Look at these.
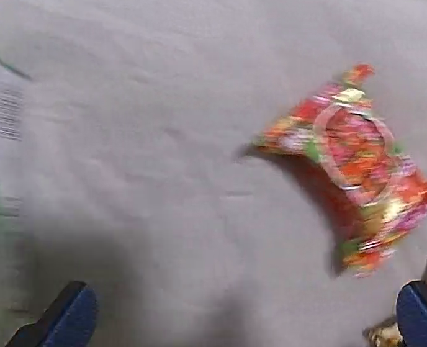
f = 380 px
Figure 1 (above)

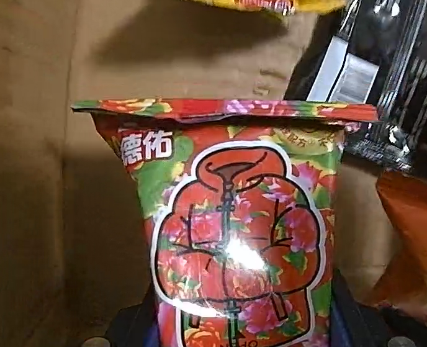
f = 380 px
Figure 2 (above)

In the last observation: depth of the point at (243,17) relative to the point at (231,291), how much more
About 0.087 metres.
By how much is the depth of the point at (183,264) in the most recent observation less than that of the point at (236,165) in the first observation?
0.184 metres.
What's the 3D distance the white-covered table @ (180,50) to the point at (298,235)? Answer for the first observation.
About 0.161 metres.
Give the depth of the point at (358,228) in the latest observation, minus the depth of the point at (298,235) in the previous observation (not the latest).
-0.089 metres.
